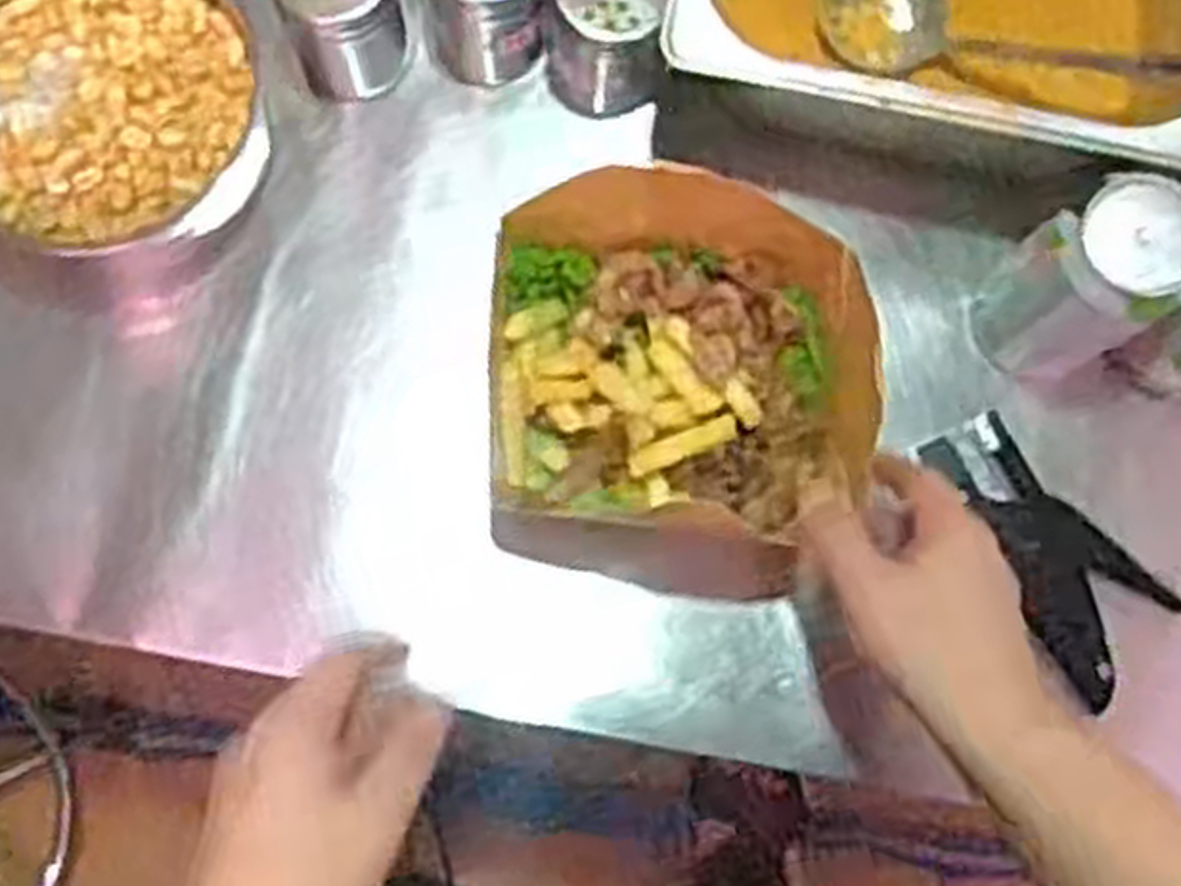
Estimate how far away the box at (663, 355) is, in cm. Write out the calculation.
Endpoints: (685, 167), (685, 598)
True size ≈ 22.1 cm
Size in pixels = 598 − 167 = 431 px
Focal length ≈ 1490 px
Distance = focal length × true size / size in pixels = 1490 × 22.1 / 431 = 76.4 cm
